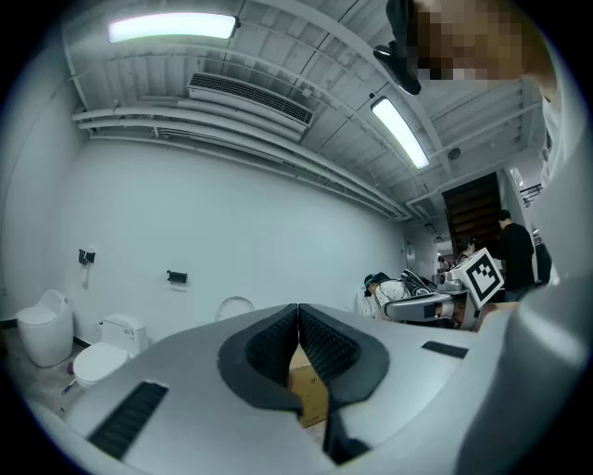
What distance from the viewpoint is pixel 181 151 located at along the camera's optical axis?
122.8 centimetres

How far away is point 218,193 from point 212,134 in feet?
2.126

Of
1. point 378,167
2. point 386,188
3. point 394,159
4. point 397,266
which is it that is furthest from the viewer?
point 397,266

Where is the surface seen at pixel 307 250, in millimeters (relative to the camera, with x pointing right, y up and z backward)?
(144, -173, -1738)

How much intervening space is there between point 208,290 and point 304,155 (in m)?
1.740

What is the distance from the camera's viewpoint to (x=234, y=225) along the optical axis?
139.5 cm

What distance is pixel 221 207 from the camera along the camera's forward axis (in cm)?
136.6

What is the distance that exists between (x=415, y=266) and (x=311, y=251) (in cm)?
365.9

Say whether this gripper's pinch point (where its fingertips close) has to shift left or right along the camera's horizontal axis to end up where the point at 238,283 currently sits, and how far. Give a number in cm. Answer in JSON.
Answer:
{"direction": "left", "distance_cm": 57.3}

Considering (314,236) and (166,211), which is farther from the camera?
(314,236)

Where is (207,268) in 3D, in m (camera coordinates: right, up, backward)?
(-0.842, -0.299, -1.186)

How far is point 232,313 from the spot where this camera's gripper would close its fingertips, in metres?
1.184

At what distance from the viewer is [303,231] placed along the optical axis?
70.02 inches

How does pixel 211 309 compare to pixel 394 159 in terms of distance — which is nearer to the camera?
pixel 211 309

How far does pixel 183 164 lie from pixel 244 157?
28.25 inches

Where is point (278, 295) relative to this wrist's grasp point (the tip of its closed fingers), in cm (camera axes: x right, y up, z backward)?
(-19.4, -58.0, -133.6)

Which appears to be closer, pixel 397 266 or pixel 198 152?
pixel 198 152

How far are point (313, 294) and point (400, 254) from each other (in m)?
2.767

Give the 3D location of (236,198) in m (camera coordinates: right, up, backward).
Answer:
(-0.657, 0.437, -1.464)

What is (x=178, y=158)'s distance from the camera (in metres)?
1.205

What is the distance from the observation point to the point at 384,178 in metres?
2.196

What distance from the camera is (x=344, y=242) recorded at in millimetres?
2083

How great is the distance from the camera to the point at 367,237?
2.411 meters

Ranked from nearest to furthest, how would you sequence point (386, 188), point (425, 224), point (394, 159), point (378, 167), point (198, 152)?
point (198, 152), point (394, 159), point (378, 167), point (386, 188), point (425, 224)

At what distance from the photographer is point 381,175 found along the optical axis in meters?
2.144

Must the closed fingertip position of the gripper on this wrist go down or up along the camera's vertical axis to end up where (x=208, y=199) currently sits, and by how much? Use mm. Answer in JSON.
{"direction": "up", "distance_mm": 446}

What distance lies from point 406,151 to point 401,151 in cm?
30.7
